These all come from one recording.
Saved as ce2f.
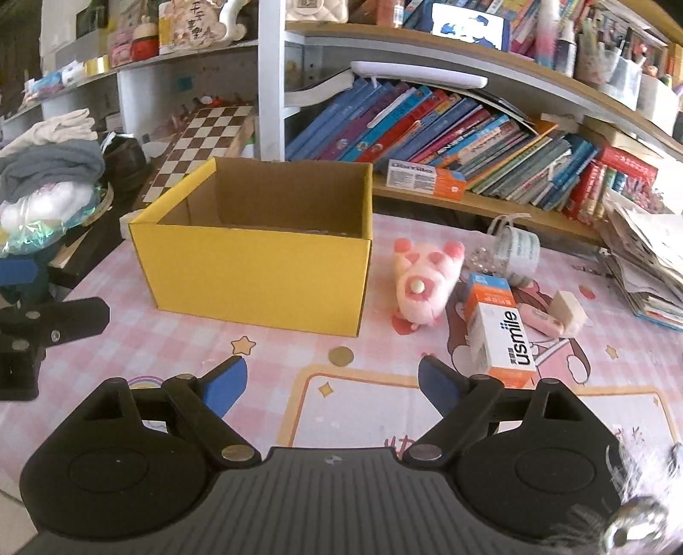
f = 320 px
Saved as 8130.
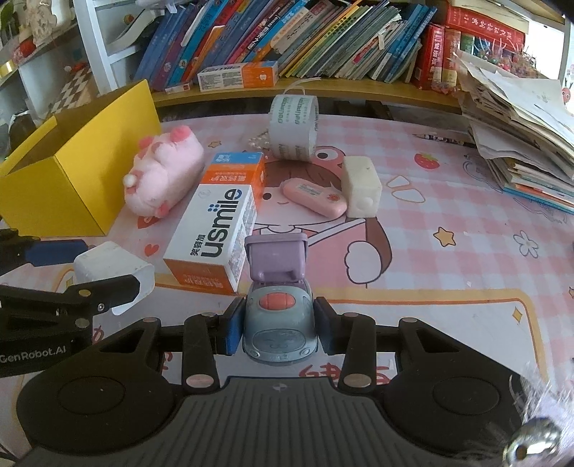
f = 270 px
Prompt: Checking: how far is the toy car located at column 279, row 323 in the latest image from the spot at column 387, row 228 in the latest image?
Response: 178 millimeters

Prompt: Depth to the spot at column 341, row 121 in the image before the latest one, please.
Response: 556 millimeters

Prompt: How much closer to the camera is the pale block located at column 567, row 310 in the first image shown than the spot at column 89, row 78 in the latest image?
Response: 89 millimeters

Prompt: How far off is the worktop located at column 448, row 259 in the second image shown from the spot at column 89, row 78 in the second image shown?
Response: 738 millimeters

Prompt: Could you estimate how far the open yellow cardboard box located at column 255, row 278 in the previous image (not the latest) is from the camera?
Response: 296 millimeters

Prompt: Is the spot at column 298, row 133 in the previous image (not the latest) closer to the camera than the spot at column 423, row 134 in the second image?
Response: no

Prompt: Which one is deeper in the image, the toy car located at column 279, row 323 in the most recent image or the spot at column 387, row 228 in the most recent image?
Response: the spot at column 387, row 228 in the most recent image

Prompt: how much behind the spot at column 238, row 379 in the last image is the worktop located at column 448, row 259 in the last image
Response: 162 millimeters

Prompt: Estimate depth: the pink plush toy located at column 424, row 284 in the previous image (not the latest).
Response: 319 millimeters

